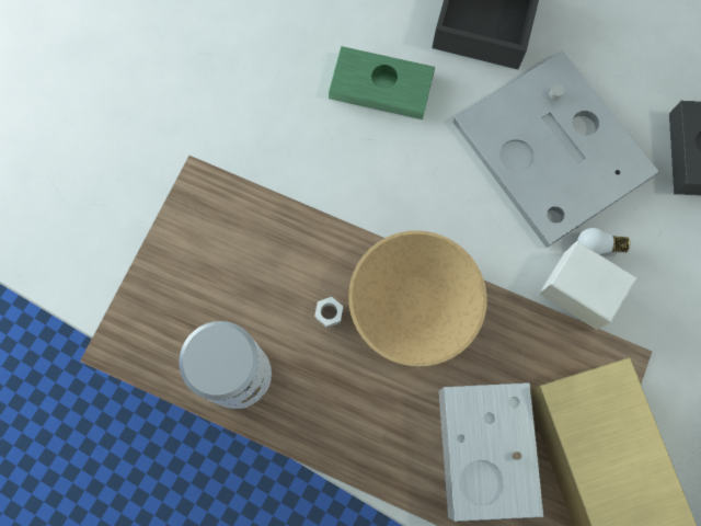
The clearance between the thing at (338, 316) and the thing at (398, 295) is 0.8 in.
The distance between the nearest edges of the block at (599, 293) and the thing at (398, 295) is 2.4 in.
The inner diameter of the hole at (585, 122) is 1.1 in.
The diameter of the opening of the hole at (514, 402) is 0.4 in.
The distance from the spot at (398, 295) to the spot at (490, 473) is 7.6 in.
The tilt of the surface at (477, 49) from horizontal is 90 degrees.
